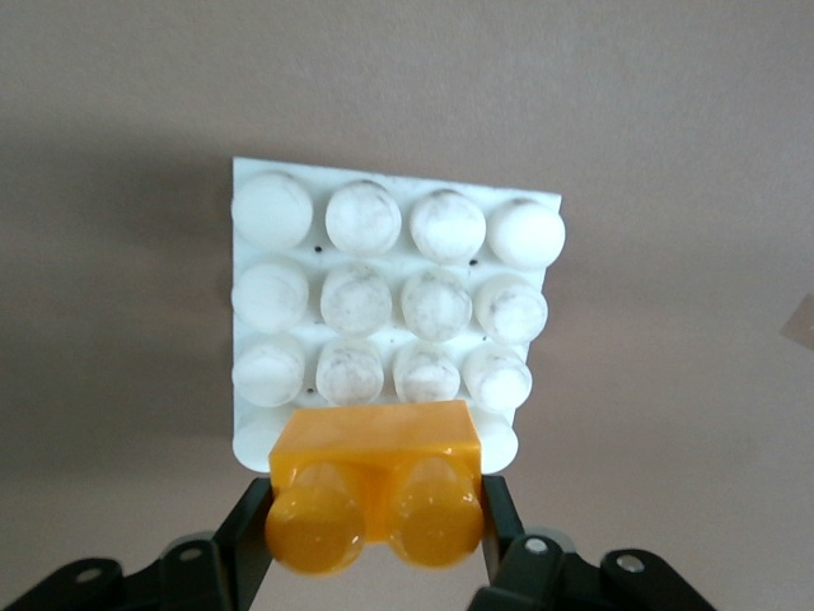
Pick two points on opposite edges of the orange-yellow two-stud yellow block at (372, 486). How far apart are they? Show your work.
Physical size ≈ 4.2 cm
Edge pixels: (368, 406), (375, 541)
Size in pixels = √((375 - 368)² + (541 - 406)²) = 135 px
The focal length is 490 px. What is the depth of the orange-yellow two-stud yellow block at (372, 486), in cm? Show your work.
Depth = focal length × physical size / size in pixels = 490 × 4.2 / 135 = 15.2 cm
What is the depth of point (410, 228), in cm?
18.3
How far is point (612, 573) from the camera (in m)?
0.102
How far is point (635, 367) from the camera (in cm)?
23.9
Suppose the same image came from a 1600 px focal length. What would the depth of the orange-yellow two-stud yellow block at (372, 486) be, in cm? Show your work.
Depth = focal length × physical size / size in pixels = 1600 × 4.2 / 135 = 49.8 cm
